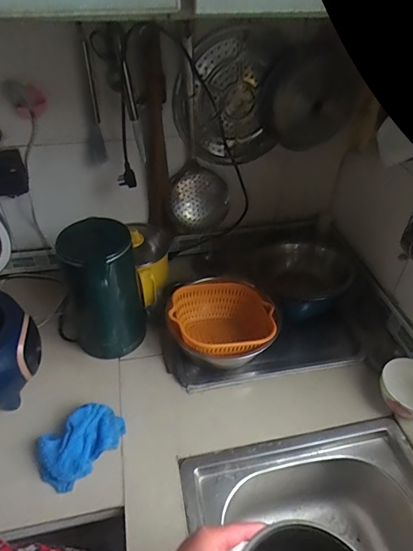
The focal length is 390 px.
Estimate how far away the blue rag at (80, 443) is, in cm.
62.6
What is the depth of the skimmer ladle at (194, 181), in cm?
79.2
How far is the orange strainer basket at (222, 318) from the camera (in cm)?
78.4
